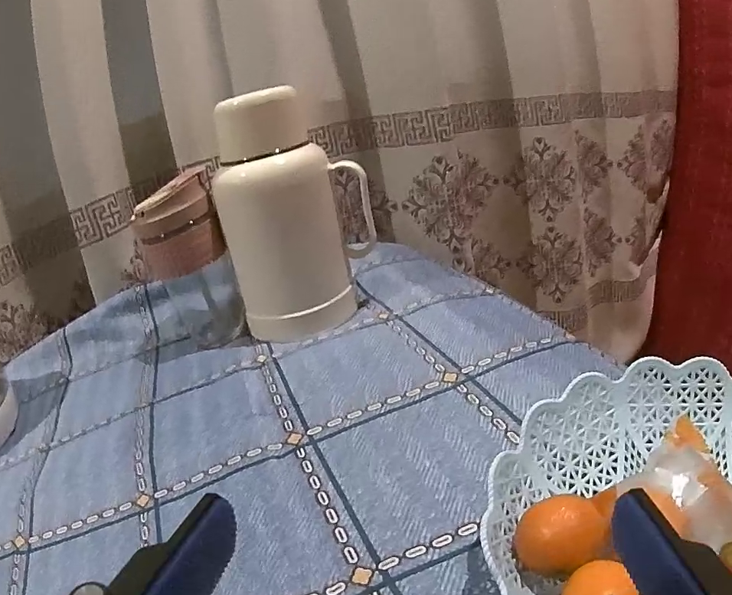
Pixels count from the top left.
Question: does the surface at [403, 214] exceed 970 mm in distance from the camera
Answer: nope

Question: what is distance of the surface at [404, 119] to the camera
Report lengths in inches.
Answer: That's 25.9 in.

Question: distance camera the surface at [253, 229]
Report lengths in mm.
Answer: 432 mm, roughly.

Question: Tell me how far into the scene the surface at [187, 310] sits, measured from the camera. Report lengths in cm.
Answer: About 51.2 cm from the camera.

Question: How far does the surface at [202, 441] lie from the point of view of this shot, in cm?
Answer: Looks like 34.1 cm.

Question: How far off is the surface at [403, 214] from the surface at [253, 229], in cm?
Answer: About 33.5 cm, straight-line.

